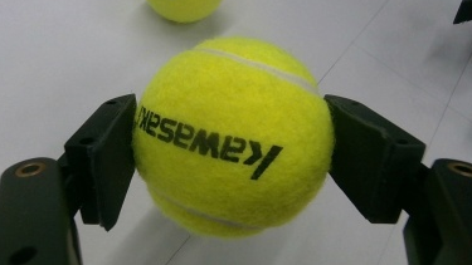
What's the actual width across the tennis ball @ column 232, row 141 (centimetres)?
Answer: 6.4
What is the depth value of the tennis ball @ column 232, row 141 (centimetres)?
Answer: 7.9
